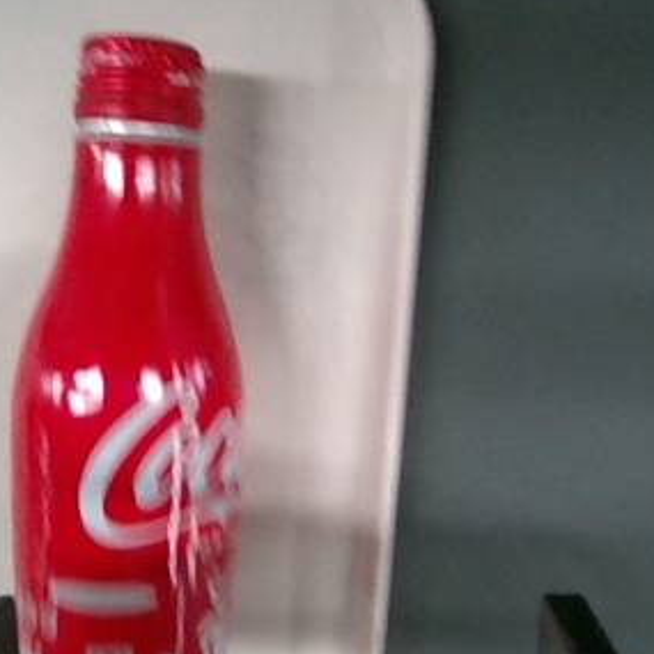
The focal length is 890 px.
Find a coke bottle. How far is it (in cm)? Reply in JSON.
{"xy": [127, 393], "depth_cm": 18.3}
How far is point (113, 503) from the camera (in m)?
0.184
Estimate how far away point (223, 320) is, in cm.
20.7
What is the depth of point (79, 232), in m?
0.192
